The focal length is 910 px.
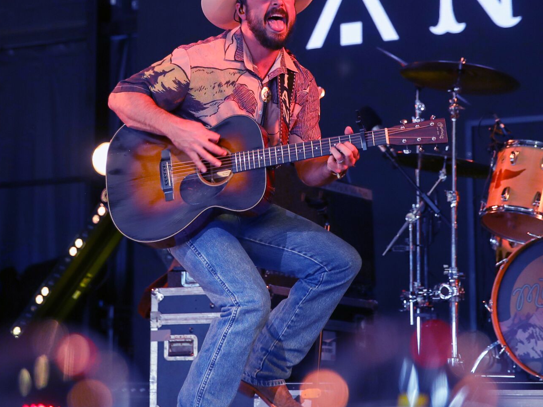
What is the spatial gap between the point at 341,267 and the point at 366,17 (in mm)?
4142

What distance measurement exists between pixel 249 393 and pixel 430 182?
360 cm

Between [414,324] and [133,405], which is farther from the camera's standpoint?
[133,405]

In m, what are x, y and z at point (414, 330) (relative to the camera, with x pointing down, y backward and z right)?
(0.82, -5.78, 0.91)

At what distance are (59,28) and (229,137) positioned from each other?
5875 mm

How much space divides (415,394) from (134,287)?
3.47 meters

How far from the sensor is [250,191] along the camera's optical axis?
3390mm

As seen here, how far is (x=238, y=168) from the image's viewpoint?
135 inches

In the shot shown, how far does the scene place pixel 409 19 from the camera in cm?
705

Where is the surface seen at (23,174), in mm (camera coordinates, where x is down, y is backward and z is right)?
(-280, -8911, -2382)

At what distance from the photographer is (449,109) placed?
5369mm

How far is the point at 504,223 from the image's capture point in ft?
17.7

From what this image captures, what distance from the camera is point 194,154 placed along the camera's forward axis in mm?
3411

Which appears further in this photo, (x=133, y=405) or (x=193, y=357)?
(x=133, y=405)

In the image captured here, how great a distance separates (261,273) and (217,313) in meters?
0.32

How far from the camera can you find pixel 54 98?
8.87 meters

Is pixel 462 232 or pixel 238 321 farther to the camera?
pixel 462 232

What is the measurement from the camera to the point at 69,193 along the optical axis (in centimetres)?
866

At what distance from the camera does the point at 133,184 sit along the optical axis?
3.56 metres

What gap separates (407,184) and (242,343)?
3928mm

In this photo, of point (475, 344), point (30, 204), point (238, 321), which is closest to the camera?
point (238, 321)

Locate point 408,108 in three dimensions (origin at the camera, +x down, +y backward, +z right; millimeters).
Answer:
(-742, -7004, 1063)

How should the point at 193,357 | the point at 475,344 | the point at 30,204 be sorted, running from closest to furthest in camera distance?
the point at 193,357
the point at 475,344
the point at 30,204
